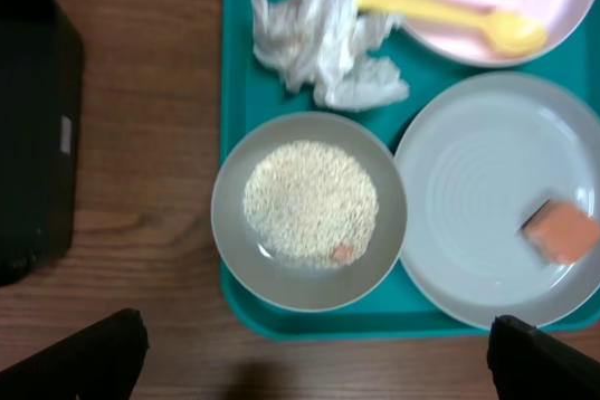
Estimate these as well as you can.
> Side offset from my fingertips to the bowl @ (301, 288)?
left: 0.011 meters
> What's the depth to the bowl @ (301, 288)?
[1] 0.493 meters
[2] 1.028 meters
[3] 0.236 meters
[3] 0.236 meters
